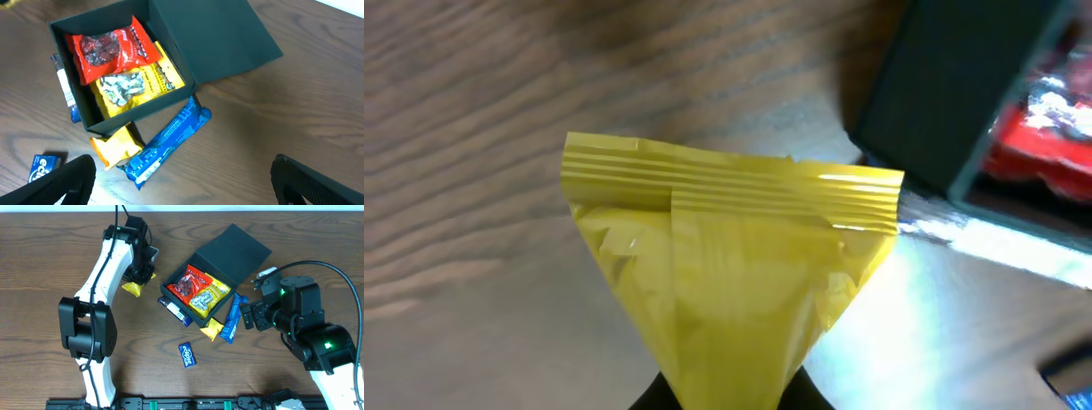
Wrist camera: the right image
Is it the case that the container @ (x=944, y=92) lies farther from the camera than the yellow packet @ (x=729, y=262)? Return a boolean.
true
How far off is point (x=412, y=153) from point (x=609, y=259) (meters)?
The distance is about 0.174 m.
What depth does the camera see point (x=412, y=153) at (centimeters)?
The depth is 17.6 cm.
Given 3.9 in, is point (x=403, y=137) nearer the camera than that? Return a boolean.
false
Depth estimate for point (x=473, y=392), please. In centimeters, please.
Its depth is about 24.1 cm.
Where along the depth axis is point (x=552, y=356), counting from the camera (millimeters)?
Approximately 229 mm.
